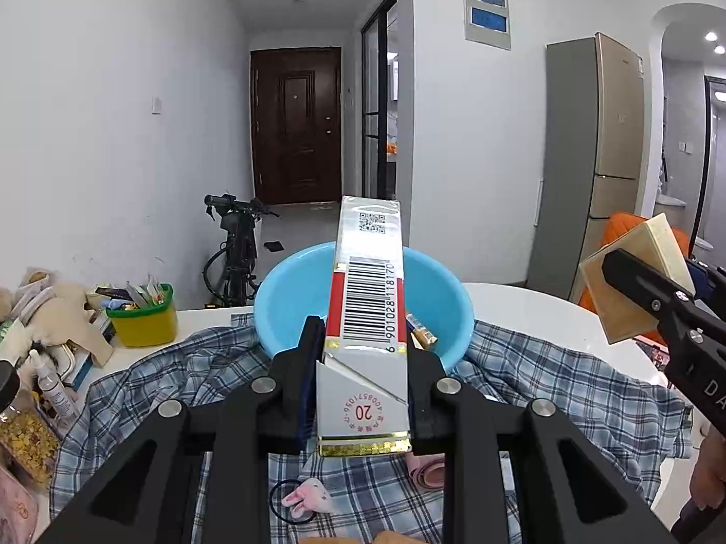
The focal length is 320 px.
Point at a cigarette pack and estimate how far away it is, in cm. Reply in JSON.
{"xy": [363, 366], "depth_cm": 7.8}
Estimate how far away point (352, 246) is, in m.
0.103
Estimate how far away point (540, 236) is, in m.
1.897
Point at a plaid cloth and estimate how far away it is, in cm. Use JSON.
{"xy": [378, 486], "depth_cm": 28.0}
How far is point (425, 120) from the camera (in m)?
1.579
